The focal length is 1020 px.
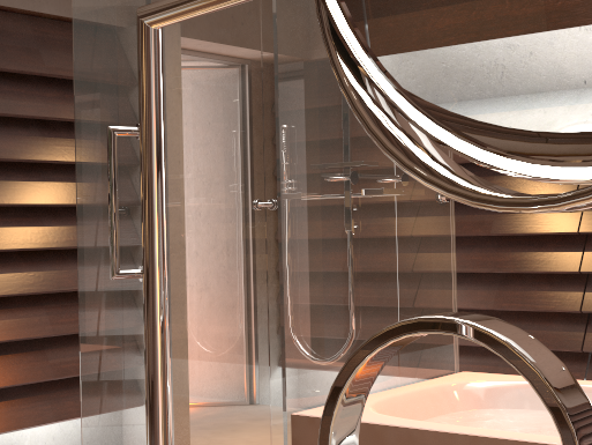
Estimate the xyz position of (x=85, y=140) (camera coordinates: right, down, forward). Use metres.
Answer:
(-0.66, -0.26, 3.29)

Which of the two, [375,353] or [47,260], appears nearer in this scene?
[375,353]

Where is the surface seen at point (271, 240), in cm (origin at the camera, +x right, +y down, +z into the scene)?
(-9, 7, 408)

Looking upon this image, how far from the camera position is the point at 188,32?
3.82 m

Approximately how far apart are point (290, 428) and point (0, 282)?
1.99m

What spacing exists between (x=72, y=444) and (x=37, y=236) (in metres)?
1.01

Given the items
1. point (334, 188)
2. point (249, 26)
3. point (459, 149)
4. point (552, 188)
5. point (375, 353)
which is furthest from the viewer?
point (552, 188)

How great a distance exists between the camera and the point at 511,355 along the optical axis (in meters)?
0.48

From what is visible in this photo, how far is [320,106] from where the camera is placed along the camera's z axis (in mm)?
2994

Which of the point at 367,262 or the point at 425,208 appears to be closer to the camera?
the point at 367,262

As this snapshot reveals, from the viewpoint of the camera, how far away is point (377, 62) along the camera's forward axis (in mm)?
339

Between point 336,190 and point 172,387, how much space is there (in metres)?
1.12

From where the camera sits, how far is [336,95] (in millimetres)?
3052

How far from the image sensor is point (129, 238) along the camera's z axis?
2827 mm

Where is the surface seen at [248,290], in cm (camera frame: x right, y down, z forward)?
(-18, 27, 403)

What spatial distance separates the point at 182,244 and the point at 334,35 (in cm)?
346

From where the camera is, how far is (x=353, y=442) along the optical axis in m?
0.57

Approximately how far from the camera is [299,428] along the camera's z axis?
2.83 metres

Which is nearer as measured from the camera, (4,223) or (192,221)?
(192,221)

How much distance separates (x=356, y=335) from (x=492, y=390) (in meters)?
0.53

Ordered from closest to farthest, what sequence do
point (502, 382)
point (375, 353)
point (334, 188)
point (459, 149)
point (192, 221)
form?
point (459, 149)
point (375, 353)
point (334, 188)
point (502, 382)
point (192, 221)

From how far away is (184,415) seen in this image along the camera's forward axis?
376 centimetres

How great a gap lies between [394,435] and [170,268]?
53.8 inches
